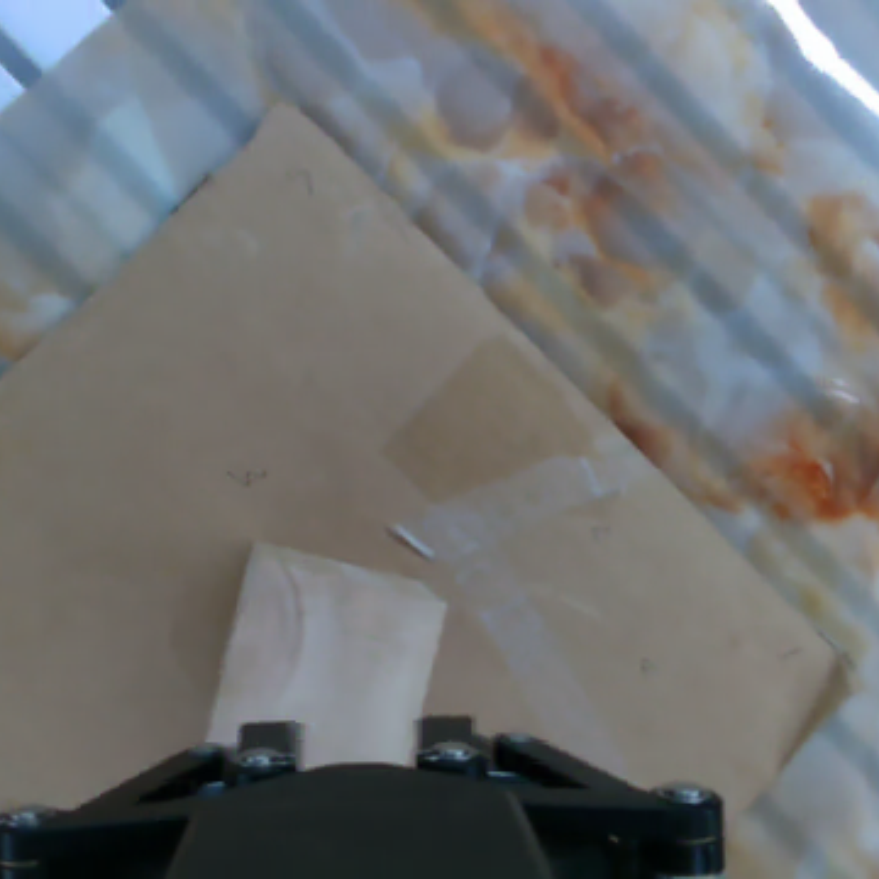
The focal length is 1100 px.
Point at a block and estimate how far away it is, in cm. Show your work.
Pixel: (333, 640)
Edge pixels: (228, 641), (427, 690)
Span in the image = √((427 − 228)² + (690 − 641)²) = 205 px
True span ≈ 6.0 cm
Depth = focal length × true span / span in the image = 1100 × 6.0 / 205 = 32.2 cm
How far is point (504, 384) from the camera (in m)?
0.39
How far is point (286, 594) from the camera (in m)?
0.32
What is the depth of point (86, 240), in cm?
38.1
